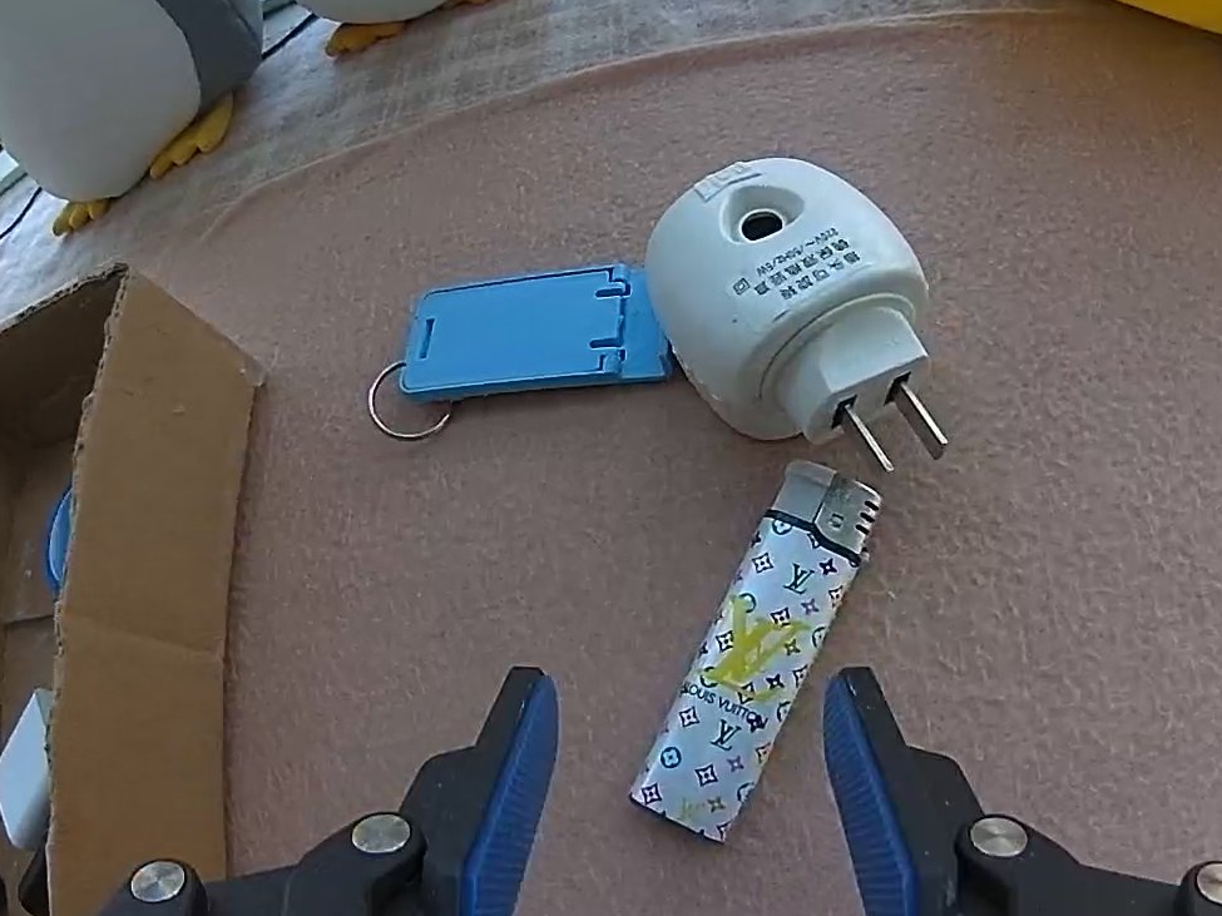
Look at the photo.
the patterned lighter aperture needed (cm) = 2
longest side of the patterned lighter (cm) = 8
farther from camera (the blue phone stand vs the patterned lighter) = blue phone stand
